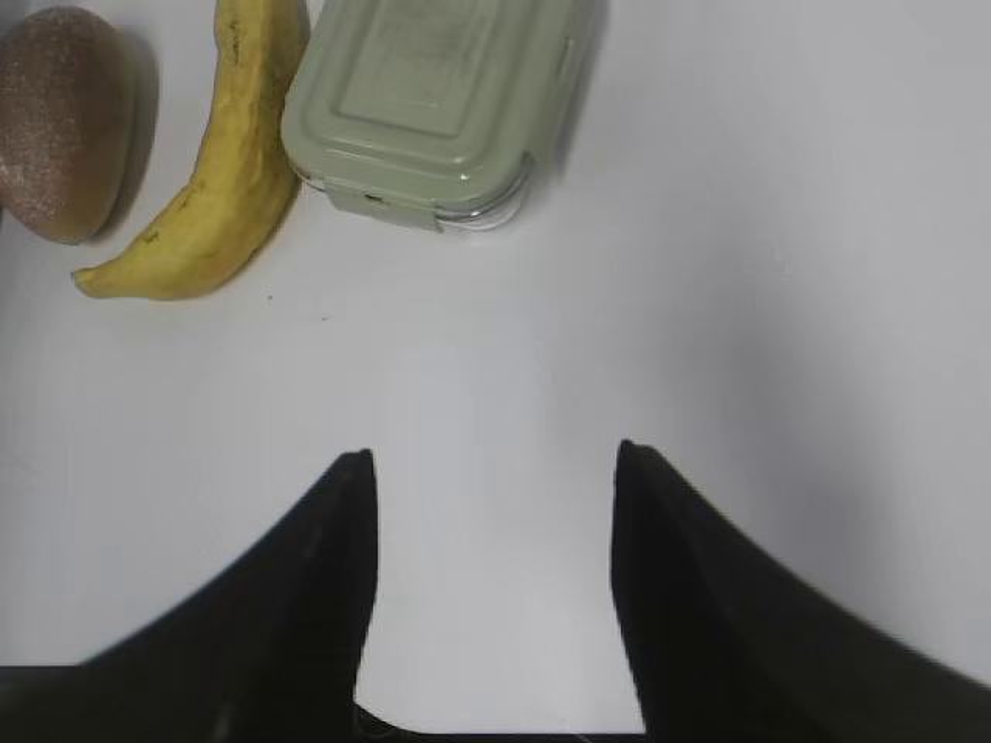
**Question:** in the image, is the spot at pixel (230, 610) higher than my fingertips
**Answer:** No.

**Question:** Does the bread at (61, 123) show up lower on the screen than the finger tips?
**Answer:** No.

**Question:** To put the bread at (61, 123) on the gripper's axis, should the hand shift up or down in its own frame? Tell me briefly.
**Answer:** Move up.

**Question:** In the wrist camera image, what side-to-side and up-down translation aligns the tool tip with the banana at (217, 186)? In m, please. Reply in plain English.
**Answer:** Needs 0.112 metres to the left and 0.000 metres up to point at the banana at (217, 186).

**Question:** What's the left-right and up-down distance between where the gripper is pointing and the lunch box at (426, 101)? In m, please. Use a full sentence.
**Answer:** The move is 0.021 metres to the left and 0.037 metres up.

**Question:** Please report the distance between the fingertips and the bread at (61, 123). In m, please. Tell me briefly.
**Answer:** It measures 0.301 metres.

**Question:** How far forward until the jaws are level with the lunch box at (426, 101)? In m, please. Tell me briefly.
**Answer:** 0.204 metres forward.

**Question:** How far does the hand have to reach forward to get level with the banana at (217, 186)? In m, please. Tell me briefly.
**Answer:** Approximately 0.225 metres.

